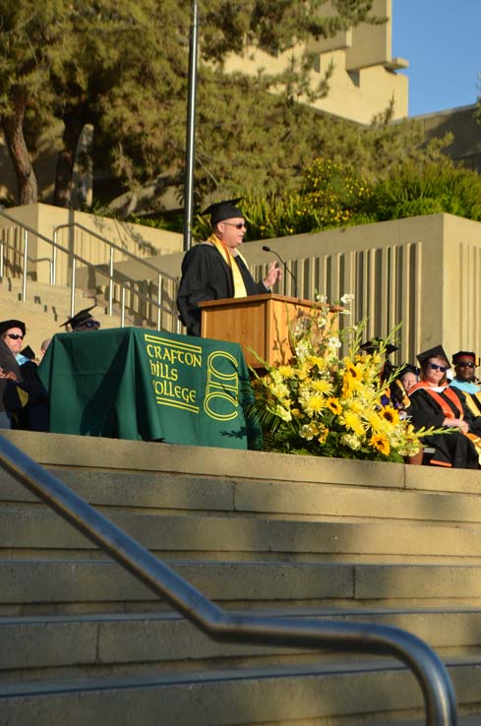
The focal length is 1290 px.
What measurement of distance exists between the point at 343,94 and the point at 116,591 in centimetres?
3137

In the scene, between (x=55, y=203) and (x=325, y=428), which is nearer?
(x=325, y=428)

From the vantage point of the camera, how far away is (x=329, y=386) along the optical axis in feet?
28.4

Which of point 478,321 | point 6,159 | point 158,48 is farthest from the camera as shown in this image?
point 6,159

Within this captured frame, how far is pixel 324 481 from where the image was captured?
25.6ft

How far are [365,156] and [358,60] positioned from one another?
11781 millimetres

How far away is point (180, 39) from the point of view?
75.0ft

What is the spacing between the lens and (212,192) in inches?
991

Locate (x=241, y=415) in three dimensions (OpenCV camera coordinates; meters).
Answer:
(0.01, 0.35, 8.66)

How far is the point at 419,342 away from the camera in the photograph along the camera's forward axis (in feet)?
51.4

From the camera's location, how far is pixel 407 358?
15672mm

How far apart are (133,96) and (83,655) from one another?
18704 millimetres

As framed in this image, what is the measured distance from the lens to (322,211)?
1827 centimetres

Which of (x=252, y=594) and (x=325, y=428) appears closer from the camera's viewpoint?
(x=252, y=594)

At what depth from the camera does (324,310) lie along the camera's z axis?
8.91m

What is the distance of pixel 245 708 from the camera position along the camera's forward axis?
496 cm

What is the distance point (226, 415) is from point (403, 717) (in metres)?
3.37

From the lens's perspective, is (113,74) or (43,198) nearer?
(113,74)

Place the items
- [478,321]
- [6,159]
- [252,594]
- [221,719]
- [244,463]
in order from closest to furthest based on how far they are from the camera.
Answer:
1. [221,719]
2. [252,594]
3. [244,463]
4. [478,321]
5. [6,159]

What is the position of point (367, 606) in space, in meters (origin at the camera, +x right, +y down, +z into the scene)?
(0.63, 1.21, 6.41)

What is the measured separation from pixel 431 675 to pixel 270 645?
18.1 inches

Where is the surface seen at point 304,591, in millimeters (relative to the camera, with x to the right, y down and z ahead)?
(309, 1104, 6234)

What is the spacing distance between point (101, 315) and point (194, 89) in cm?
396
